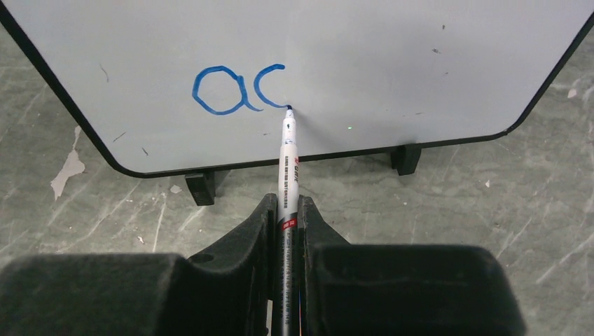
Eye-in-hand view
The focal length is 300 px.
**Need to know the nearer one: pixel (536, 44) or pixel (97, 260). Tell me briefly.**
Looking at pixel (536, 44) and pixel (97, 260), what sits nearer the lens is pixel (97, 260).

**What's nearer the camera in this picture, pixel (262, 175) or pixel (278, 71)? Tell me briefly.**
The nearer to the camera, of pixel (262, 175) and pixel (278, 71), is pixel (278, 71).

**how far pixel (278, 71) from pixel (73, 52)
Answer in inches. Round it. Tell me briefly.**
The estimated distance from pixel (73, 52) to pixel (278, 71) is 4 in.

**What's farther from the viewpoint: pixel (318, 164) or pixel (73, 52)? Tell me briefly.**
Measured from the camera, the farther of pixel (318, 164) and pixel (73, 52) is pixel (318, 164).

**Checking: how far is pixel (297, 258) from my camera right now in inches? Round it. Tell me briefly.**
From where the picture was taken, pixel (297, 258) is about 5 in away.

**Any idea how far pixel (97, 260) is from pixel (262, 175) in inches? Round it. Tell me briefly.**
The segment joining pixel (97, 260) and pixel (262, 175) has a length of 8 in.

